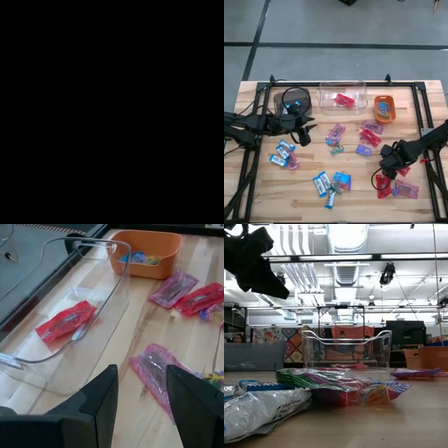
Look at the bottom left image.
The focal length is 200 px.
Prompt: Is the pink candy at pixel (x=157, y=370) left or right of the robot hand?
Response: Confirmed: right.

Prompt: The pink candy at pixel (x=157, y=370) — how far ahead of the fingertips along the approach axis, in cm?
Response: The pink candy at pixel (x=157, y=370): 16.1 cm.

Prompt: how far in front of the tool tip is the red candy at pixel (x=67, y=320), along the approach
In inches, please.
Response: 10.2 in.

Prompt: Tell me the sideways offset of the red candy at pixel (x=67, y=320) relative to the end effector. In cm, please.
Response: 11.4 cm to the left, approximately.

